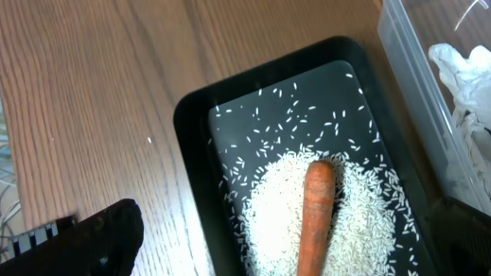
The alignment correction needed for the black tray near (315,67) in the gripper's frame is 3.3 centimeters to the right and 2.9 centimeters down.
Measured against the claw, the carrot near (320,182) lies right.
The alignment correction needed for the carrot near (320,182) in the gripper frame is 3.2 centimeters to the right and 10.5 centimeters down.
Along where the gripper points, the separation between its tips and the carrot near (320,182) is 13.9 centimeters.
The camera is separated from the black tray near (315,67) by 31.0 centimeters.
